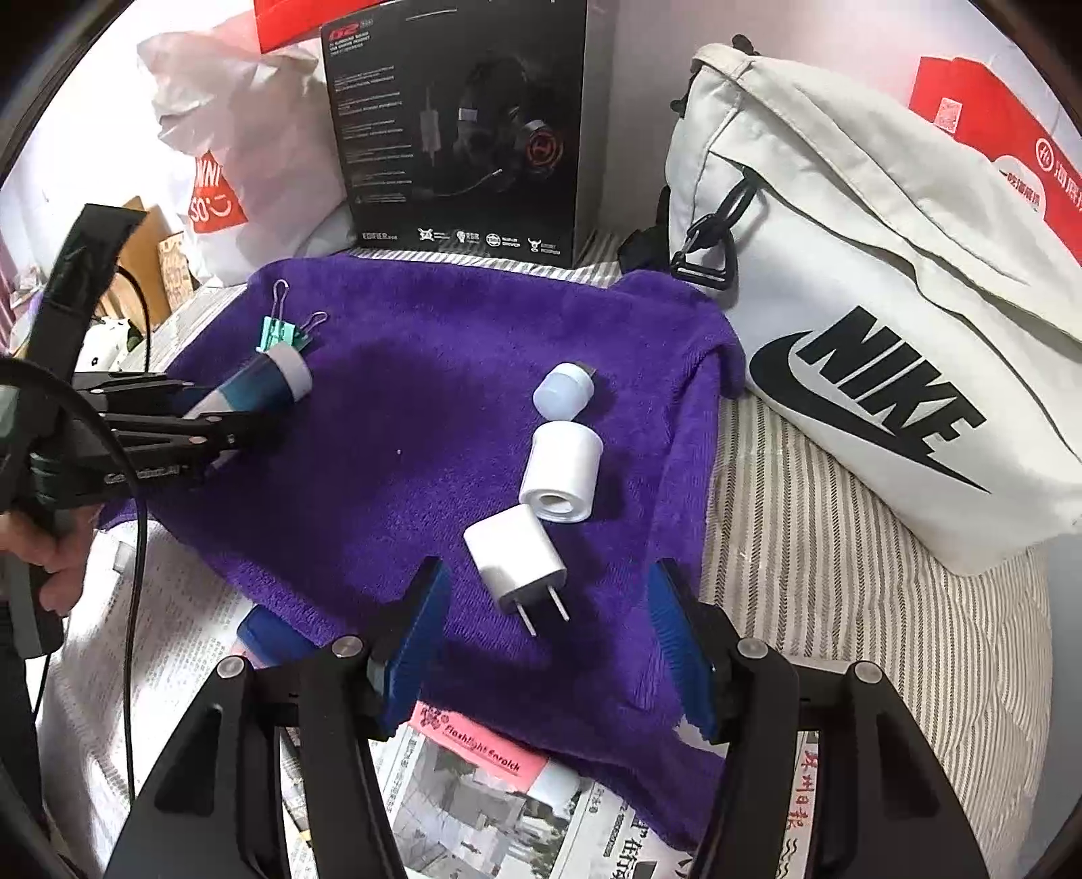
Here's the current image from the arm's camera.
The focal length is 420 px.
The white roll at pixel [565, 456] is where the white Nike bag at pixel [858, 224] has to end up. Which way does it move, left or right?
Left.

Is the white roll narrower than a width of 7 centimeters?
Yes.

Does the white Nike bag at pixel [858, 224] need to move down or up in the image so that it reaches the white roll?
Down.

